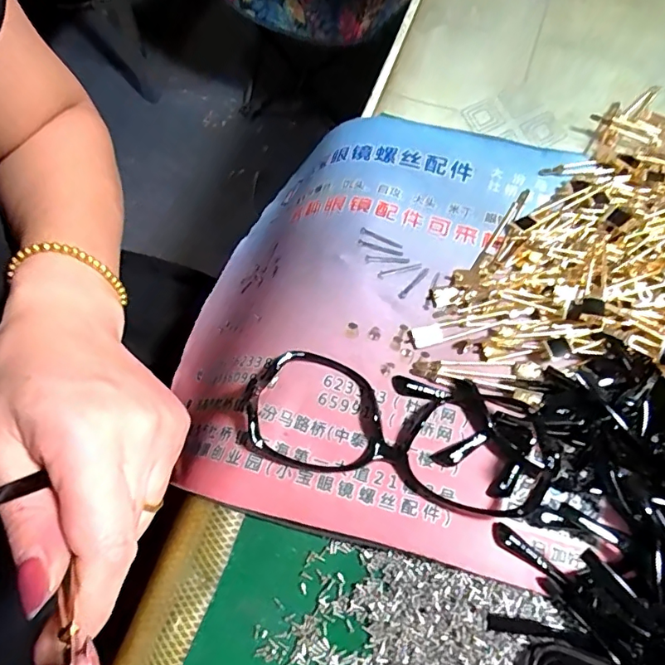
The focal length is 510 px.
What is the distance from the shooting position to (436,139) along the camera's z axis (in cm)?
32.2

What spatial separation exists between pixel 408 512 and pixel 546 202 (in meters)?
0.194

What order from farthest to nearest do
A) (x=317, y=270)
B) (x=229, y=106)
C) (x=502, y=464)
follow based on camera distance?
1. (x=229, y=106)
2. (x=317, y=270)
3. (x=502, y=464)

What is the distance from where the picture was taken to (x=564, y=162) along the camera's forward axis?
0.313 metres

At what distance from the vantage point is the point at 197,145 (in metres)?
1.297

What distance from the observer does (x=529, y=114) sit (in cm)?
33.9

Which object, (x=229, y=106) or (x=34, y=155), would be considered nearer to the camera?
(x=34, y=155)

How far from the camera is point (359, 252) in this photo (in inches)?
11.36

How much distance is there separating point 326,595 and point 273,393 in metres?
0.098

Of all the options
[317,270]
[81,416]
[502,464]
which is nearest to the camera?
[81,416]

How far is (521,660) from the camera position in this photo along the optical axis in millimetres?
210

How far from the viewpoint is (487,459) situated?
0.254 meters

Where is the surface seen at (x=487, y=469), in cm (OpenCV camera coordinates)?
(7.7, 6.8, 25.3)

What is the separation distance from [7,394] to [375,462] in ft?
0.526

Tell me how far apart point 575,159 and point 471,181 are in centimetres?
6.6

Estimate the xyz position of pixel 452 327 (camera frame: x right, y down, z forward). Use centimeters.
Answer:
(6.5, -0.3, 27.9)

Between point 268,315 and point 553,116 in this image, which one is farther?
point 553,116

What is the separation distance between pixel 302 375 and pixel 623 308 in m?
0.168

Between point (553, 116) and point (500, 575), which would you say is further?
point (553, 116)

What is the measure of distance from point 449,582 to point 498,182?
223 millimetres

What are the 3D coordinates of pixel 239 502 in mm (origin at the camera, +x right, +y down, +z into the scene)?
(-44, 81, 242)

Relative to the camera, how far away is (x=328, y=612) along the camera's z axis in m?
0.232

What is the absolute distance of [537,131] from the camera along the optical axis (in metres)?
0.333
